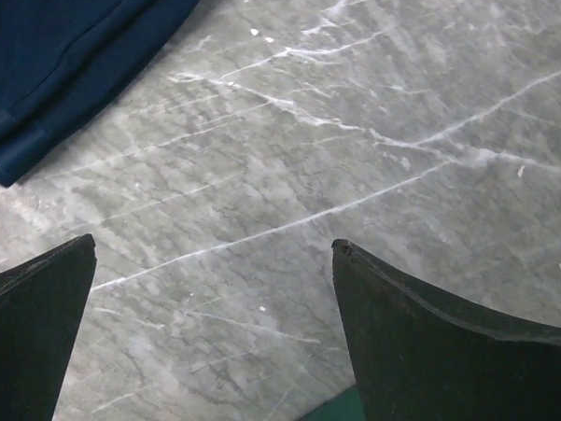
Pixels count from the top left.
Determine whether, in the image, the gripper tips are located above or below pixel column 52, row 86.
In the image, the gripper tips are below pixel column 52, row 86.
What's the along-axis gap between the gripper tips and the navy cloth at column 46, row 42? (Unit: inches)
Roughly 5.0 in.
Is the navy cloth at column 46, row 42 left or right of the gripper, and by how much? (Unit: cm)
About 9.4 cm to the left, I think.
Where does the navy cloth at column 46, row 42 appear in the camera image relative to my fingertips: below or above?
In the camera image, the navy cloth at column 46, row 42 is above the fingertips.
